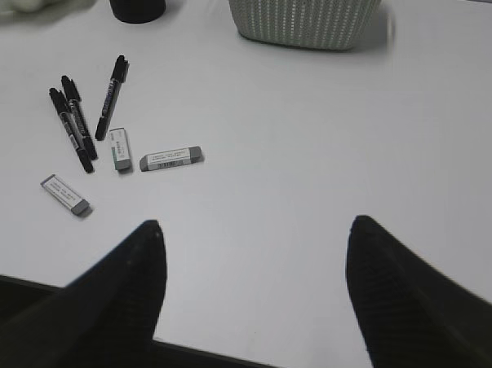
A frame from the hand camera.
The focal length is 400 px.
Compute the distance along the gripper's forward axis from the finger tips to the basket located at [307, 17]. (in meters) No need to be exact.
approx. 0.43 m
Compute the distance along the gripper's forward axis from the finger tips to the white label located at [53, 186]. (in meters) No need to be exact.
approx. 0.25 m
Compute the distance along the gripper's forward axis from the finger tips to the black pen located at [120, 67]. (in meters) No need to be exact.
approx. 0.40 m
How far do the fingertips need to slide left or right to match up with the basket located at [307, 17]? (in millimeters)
68 mm to the right
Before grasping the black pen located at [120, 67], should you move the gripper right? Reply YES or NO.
NO
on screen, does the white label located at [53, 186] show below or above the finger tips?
above
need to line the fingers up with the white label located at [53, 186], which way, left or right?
left
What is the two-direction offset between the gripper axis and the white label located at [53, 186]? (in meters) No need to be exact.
0.19 m to the left; 0.10 m down
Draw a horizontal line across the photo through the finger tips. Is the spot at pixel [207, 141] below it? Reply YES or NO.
NO
